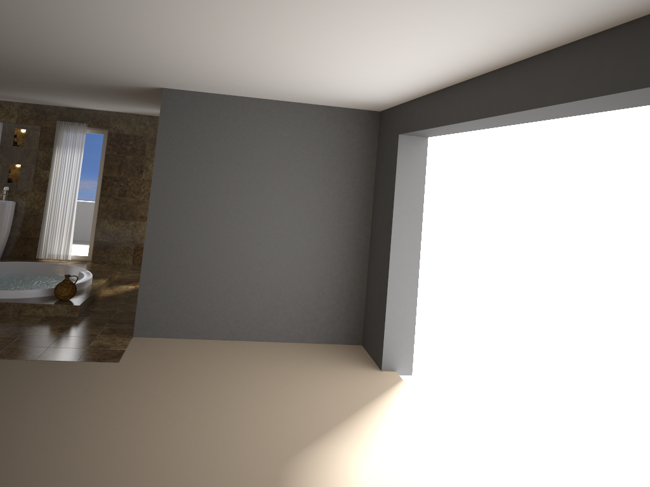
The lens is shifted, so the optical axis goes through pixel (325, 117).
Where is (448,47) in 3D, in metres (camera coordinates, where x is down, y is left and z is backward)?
(-0.38, -0.68, -3.01)

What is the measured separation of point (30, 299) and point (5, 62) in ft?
8.94

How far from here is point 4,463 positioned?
3.05 meters

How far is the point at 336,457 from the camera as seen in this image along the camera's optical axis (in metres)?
3.44

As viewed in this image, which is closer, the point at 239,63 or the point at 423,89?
the point at 239,63

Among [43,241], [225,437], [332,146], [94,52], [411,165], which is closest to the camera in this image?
[225,437]

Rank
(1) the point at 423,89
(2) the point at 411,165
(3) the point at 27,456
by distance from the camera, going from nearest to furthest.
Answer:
(3) the point at 27,456 → (1) the point at 423,89 → (2) the point at 411,165

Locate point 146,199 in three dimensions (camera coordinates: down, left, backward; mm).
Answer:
(1374, 2992, -9186)

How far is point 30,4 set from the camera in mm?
2879

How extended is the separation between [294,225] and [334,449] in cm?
249

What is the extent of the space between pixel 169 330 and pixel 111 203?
4178 mm

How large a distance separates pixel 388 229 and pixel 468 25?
315 centimetres

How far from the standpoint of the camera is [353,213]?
19.4 ft

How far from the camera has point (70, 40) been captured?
369cm

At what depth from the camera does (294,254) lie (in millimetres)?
5759

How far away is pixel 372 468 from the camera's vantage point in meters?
3.35

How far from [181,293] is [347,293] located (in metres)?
1.71

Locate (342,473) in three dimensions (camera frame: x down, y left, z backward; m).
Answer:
(2.12, -0.10, -3.26)

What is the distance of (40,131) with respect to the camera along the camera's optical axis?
8985mm

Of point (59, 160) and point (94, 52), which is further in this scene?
point (59, 160)

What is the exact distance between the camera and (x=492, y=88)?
3.47m

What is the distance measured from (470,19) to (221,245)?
13.1 ft

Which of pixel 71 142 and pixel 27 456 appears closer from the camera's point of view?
pixel 27 456
